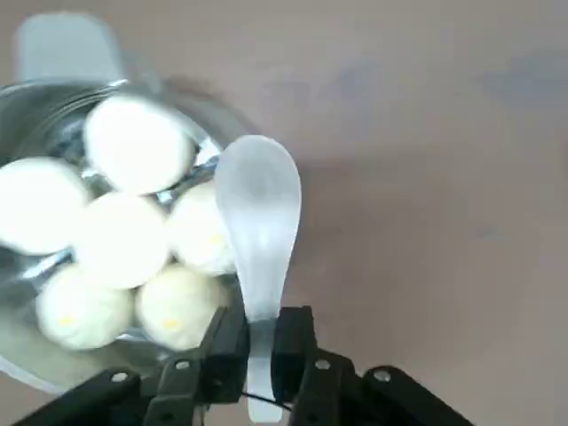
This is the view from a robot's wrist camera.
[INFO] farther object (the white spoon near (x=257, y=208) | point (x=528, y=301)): Point (x=528, y=301)
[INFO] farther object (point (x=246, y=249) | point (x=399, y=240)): Point (x=399, y=240)
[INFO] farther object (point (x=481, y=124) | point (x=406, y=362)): Point (x=406, y=362)
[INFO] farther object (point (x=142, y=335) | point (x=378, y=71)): Point (x=378, y=71)
